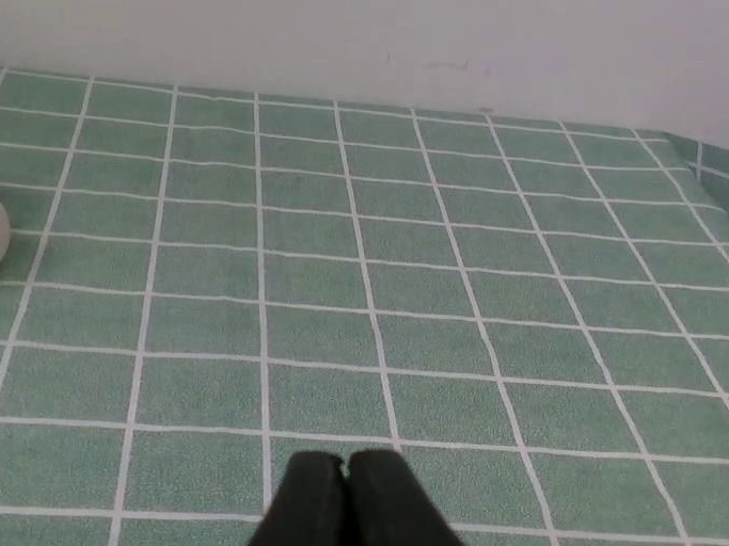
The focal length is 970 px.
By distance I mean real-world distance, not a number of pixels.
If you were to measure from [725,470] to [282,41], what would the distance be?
13.10 inches

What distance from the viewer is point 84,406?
333mm

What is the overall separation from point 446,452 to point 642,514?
0.225 feet

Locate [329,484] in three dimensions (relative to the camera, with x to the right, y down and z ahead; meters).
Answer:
(-0.004, 0.023, 0.104)

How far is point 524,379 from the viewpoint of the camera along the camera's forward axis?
388 mm

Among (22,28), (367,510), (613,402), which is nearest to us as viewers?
(367,510)

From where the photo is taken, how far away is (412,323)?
0.41 meters

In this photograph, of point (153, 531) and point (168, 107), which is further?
point (168, 107)

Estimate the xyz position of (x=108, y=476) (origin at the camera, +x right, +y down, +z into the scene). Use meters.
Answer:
(-0.083, 0.066, 0.309)

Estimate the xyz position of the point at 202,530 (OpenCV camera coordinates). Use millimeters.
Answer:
(-50, 80, 298)

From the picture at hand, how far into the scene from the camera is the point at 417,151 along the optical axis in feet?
1.77

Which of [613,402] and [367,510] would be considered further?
[613,402]

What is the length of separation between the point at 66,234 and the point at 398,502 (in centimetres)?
34.8

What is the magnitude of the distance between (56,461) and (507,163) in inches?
12.57

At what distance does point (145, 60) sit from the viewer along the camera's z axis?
55.3cm

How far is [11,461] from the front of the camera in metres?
0.31

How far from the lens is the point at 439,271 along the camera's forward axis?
44.3cm

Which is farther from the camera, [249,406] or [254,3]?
[254,3]

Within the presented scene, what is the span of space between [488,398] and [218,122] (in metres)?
0.24

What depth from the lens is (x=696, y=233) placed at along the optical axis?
0.51 meters

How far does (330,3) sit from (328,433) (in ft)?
0.95

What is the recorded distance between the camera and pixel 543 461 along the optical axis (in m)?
0.35

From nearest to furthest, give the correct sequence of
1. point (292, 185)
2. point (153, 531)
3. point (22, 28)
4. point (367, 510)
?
1. point (367, 510)
2. point (153, 531)
3. point (292, 185)
4. point (22, 28)
